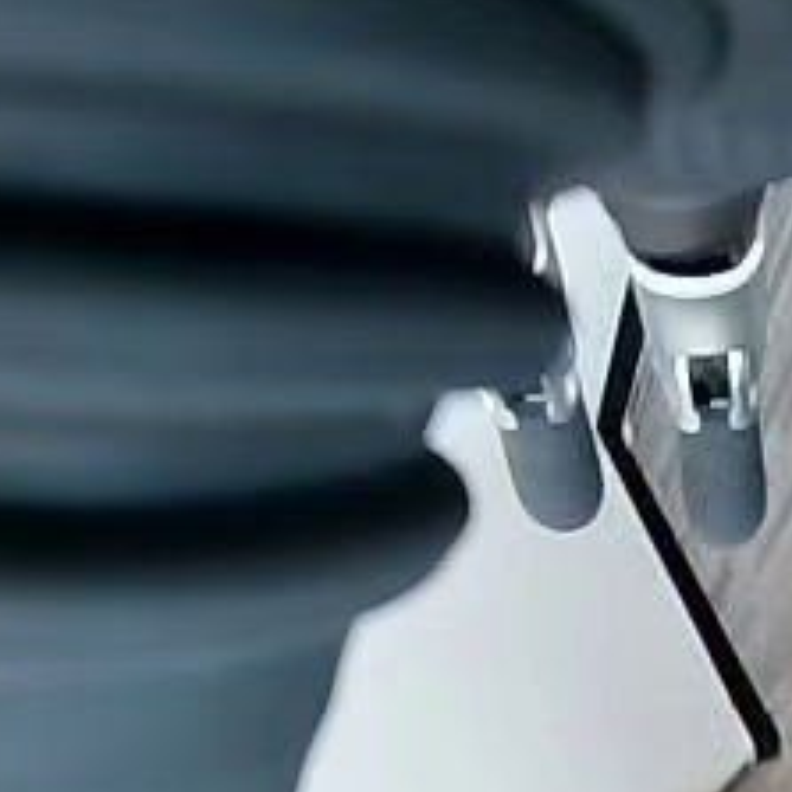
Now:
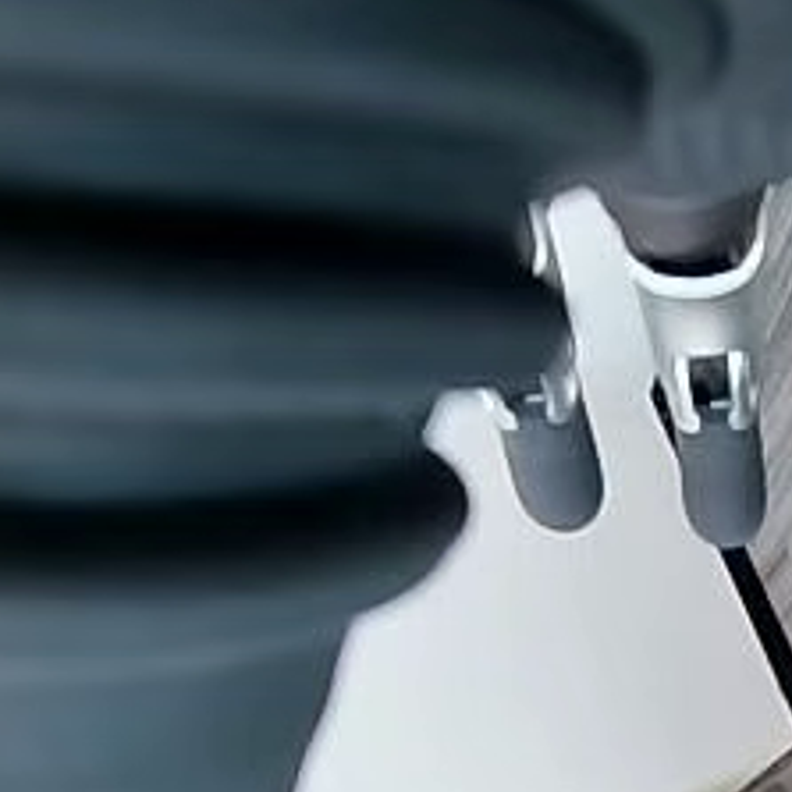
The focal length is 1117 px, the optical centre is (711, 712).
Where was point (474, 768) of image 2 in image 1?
[430, 783]
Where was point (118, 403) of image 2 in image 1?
on the gripper
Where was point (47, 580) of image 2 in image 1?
on the gripper
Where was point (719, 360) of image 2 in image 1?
on the gripper
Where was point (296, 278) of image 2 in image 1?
on the gripper
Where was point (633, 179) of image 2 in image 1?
on the gripper
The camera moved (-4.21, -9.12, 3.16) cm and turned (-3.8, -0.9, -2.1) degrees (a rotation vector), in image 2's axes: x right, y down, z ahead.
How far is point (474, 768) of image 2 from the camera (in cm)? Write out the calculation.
In image 1: (430, 783)
Lens distortion: small
Corrected for the turn = (430, 783) rotated by (3.8, 0.9, 2.1) degrees = (448, 699)
Shift in y = 699 - 768 = -69 px
Pixels from centre = 699 - 712 = -13 px
Depth = (focal length * move down - pixels from centre * move ahead) / shift = (1117 * (-9.12) - (-13) * 3.16) / (-69) = (-10187.04 - (-41.08)) / (-69) = -10145.96 / (-69) = 147.0 cm
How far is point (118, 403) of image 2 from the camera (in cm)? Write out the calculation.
In image 1: it moves with the camera, so can't triangulate
Depth by eye: about 6.3 cm
